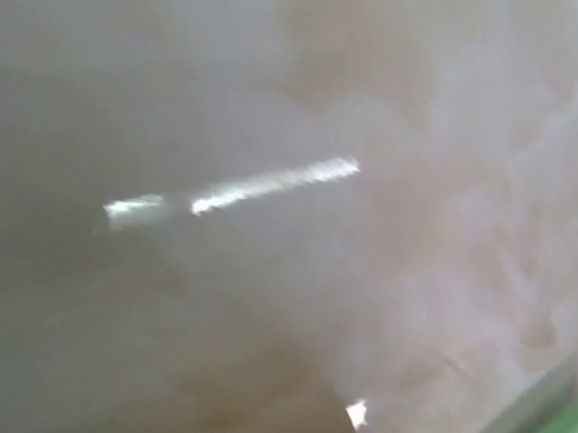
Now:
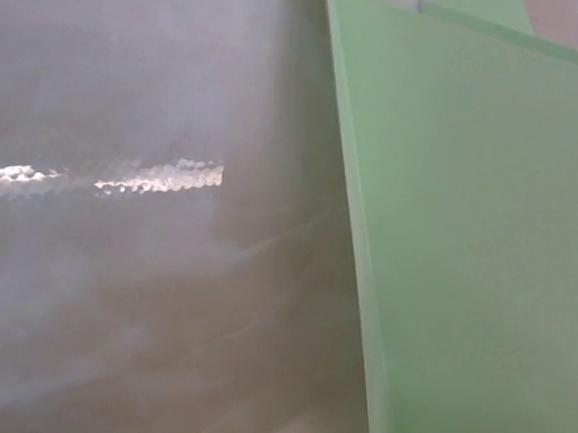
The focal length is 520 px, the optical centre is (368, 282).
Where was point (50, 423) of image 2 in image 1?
out of view
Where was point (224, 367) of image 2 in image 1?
out of view
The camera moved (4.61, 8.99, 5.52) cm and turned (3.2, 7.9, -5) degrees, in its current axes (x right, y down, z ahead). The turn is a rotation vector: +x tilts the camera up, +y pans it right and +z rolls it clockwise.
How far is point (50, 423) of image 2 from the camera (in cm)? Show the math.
In image 1: out of view, so can't triangulate
Estimated depth ≈ 7.5 cm
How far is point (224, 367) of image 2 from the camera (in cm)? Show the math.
In image 1: out of view, so can't triangulate
Estimated depth ≈ 9.2 cm
